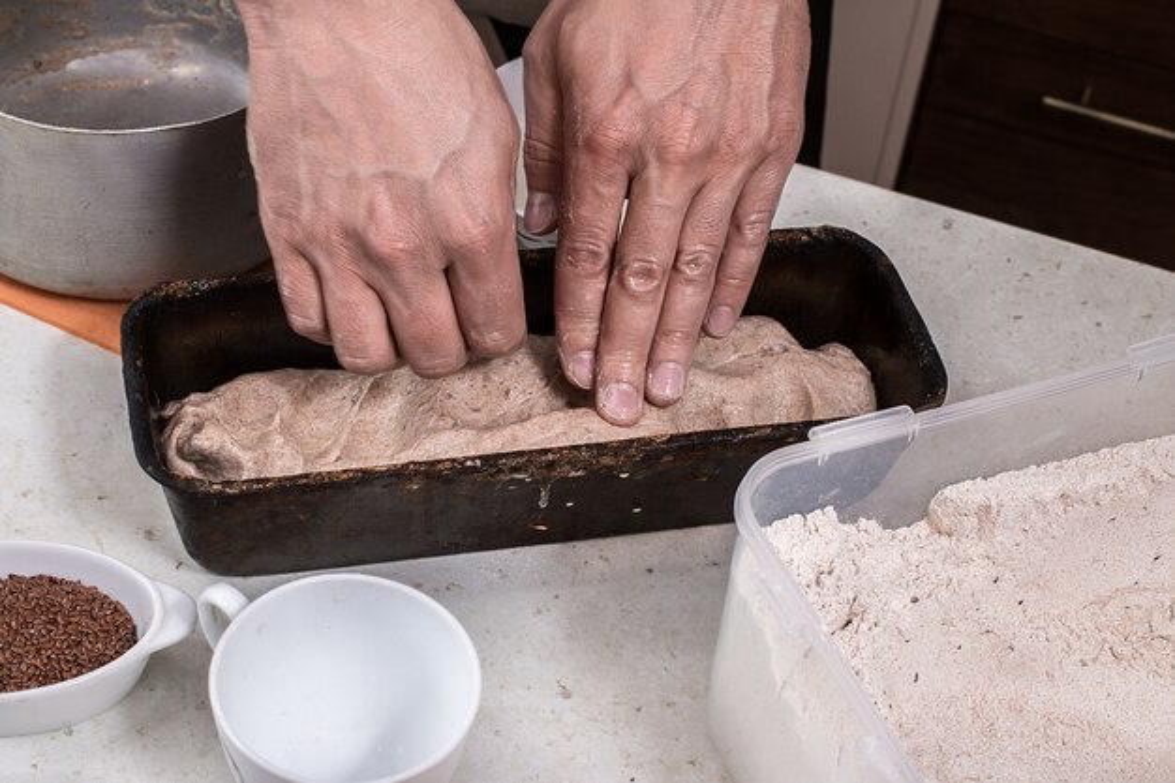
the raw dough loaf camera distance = 829 mm.
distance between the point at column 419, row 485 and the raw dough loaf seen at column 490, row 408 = 80 mm.
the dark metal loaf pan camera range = 765 mm.
